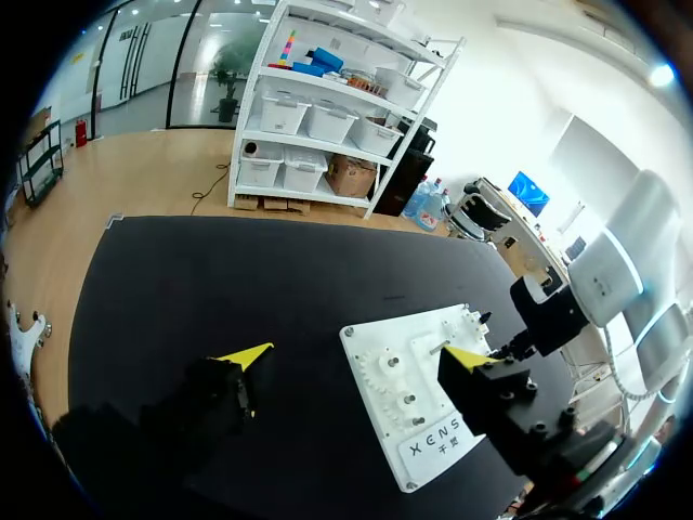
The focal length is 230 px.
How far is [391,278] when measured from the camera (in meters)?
0.42

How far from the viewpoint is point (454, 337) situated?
0.37 metres

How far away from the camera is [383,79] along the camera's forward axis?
1.09 metres

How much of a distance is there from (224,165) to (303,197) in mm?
838

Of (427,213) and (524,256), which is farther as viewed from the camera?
(427,213)

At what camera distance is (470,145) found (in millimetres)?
2035

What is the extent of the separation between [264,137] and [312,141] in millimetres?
285

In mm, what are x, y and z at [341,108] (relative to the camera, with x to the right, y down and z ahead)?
(-101, -1040, 1265)

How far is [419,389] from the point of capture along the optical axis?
0.28 m

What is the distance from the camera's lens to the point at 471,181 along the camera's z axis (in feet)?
7.79

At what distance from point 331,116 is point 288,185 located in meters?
0.54

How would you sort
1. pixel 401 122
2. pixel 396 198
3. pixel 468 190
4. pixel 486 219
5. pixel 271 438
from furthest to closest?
pixel 396 198 → pixel 468 190 → pixel 401 122 → pixel 486 219 → pixel 271 438

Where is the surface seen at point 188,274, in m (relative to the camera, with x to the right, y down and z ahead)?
(-0.230, 0.013, 0.252)

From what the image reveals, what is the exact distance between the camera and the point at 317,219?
159.6cm

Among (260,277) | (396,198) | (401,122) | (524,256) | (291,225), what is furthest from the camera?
(396,198)

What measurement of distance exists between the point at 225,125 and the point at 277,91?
115.4 centimetres

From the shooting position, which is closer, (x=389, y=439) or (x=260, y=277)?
(x=389, y=439)

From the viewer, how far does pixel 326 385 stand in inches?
9.60

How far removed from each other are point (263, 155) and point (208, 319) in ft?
4.16

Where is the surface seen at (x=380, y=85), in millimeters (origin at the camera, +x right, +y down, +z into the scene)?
(153, -1153, 1124)

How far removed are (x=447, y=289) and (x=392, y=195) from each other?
1509 mm

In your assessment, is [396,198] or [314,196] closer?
[314,196]

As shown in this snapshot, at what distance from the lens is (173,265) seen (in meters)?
0.25
